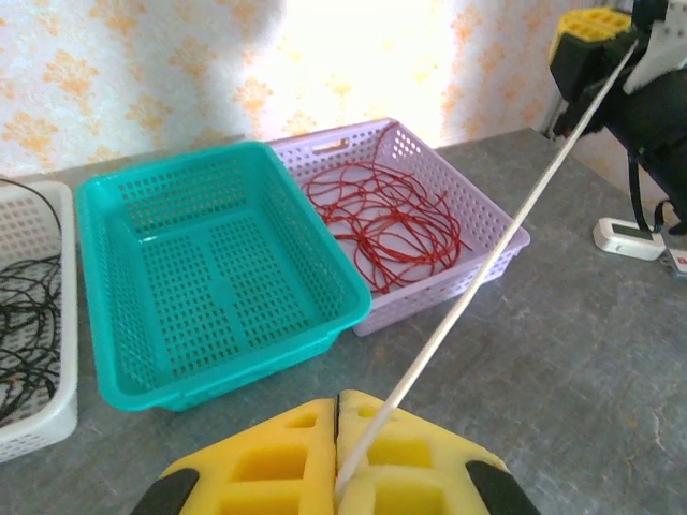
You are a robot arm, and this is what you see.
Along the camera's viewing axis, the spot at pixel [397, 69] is 67.3 centimetres out.
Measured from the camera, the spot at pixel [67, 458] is 41.4 centimetres away.
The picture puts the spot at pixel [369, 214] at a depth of 67.1 centimetres.
